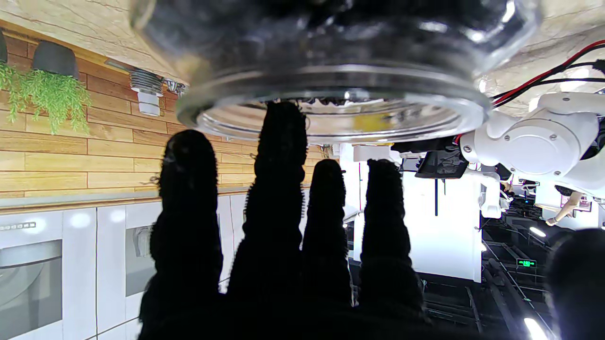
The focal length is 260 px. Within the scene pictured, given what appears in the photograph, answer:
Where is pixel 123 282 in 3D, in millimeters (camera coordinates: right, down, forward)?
(-318, 201, 454)

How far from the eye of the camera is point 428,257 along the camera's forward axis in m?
4.010

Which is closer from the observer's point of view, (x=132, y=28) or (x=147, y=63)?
(x=132, y=28)

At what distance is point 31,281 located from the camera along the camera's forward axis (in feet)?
1.165

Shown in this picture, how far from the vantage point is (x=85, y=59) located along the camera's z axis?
0.433 meters

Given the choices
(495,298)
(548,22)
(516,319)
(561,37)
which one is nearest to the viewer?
(548,22)

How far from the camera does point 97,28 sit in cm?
28.2

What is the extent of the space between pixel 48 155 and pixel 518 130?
2.112ft

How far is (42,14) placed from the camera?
0.842 feet

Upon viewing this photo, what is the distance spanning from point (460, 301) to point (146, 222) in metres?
4.753

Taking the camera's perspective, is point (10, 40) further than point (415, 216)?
No

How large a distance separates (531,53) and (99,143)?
2.137 ft

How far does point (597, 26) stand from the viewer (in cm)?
25.4

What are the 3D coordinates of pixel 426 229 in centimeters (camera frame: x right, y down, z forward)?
(180.3, 88.7, 374.7)

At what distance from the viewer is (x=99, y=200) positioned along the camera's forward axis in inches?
16.93

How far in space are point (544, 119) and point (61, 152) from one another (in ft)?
2.169

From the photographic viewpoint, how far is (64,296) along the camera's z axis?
385 millimetres

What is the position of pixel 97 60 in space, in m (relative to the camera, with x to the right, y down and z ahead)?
(-0.361, -0.191, 0.449)

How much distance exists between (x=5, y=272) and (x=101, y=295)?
0.429 ft

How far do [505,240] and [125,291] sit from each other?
6776mm

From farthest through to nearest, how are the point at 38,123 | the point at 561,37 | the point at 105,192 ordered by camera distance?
1. the point at 105,192
2. the point at 38,123
3. the point at 561,37

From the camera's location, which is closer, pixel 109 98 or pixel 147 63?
pixel 147 63

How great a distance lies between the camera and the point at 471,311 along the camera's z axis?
3.671 meters
